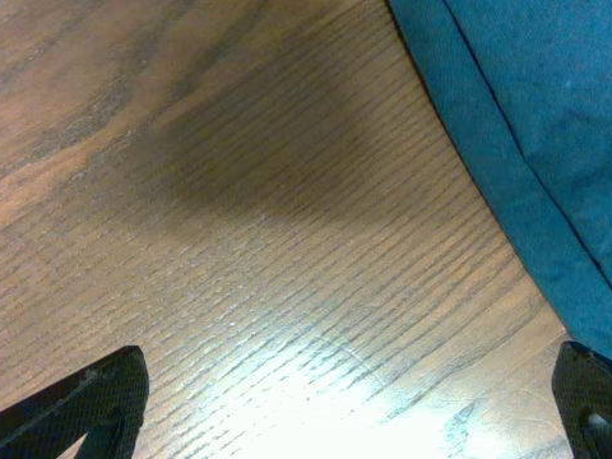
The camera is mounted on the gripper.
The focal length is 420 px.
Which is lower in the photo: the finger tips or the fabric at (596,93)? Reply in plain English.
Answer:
The finger tips are lower in the photo.
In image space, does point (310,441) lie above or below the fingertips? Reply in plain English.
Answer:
In the picture, point (310,441) is below the fingertips.
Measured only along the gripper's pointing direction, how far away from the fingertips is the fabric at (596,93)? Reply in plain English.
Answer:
5 in more.
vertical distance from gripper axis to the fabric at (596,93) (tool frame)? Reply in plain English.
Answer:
2 in up relative to the gripper axis.
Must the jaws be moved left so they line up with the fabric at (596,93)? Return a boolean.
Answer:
False
